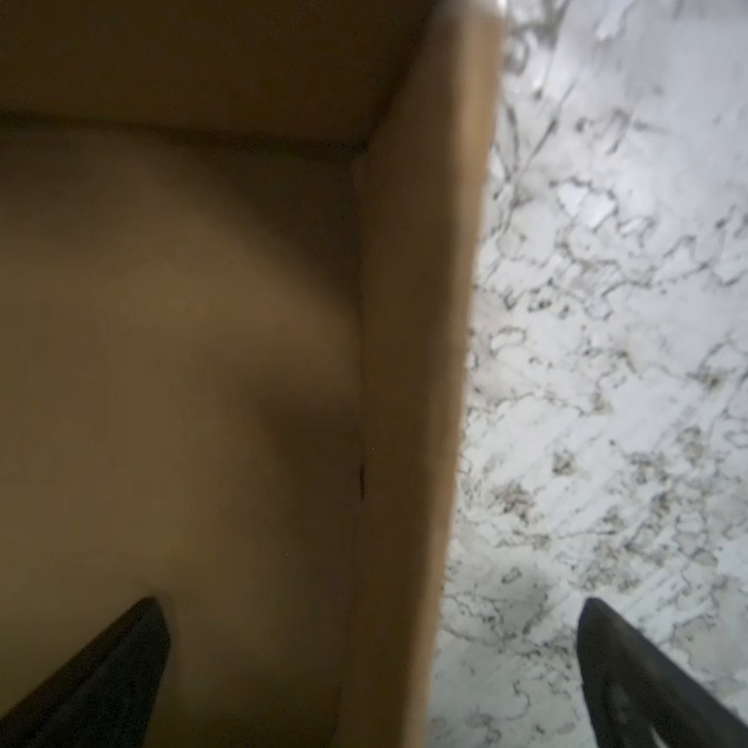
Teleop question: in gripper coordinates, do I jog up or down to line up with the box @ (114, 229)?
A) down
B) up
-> B) up
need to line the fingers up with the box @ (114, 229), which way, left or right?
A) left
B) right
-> A) left
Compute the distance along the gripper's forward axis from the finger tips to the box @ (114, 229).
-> 15 millimetres
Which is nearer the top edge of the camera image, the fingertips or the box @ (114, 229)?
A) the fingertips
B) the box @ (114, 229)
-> B) the box @ (114, 229)
